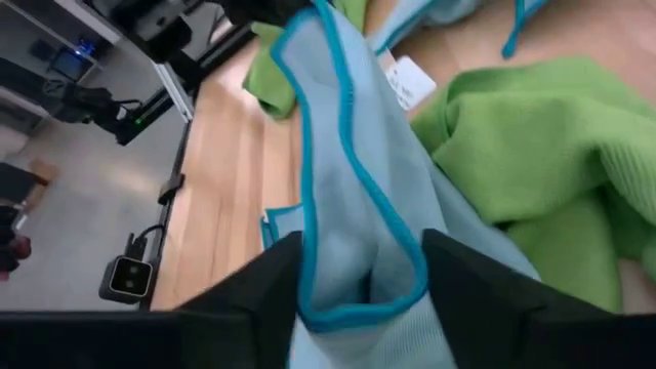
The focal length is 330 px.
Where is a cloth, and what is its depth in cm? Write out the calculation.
Pixel: (536, 132)
Edges: (504, 227), (637, 96)
Span in pixels = √((637 − 504)² + (227 − 96)²) = 187 px
Actual span ≈ 9.3 cm
Depth = focal length × actual span ÷ span in pixels = 330 × 9.3 ÷ 187 = 16.4 cm
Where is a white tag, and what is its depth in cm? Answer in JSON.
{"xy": [413, 85], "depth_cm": 30.3}
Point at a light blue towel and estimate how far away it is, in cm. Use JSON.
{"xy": [356, 215], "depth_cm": 12.5}
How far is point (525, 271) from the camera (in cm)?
16.9
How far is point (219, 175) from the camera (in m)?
0.448
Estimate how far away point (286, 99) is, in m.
0.406
